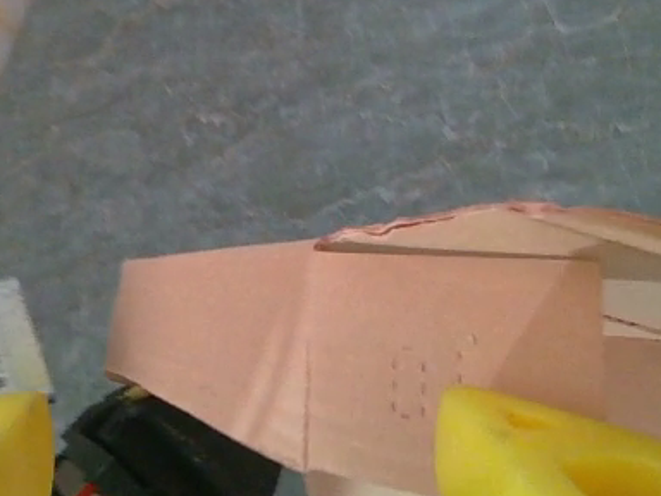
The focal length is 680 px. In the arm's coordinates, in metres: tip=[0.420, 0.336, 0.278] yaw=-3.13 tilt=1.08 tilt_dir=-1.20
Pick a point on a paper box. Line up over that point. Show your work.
Paper box: at (321, 350)
Spot straight below the gripper: (323, 439)
Error right in the picture ≈ 0.001 m
Error up in the picture ≈ 0.014 m
Picture right, in the arm's axes = (cos(yaw), sin(yaw)) = (cos(-3.13), sin(-3.13)) = (-1.000, -0.012)
Picture up, in the arm's axes = (-sin(yaw), cos(yaw)) = (0.012, -1.000)
Move = error right × picture right + error up × picture up = 0.001 × (-1.000, -0.012) + 0.014 × (0.012, -1.000) = (-0.001, -0.014) m
Goal = tip + move = (0.420, 0.336) + (-0.001, -0.014) = (0.419, 0.322) m
Length of the move = √((-0.001)² + (-0.014)²) = 0.014 m
Already lined up (within 0.02 m)? 0.014 < 0.02, so yes
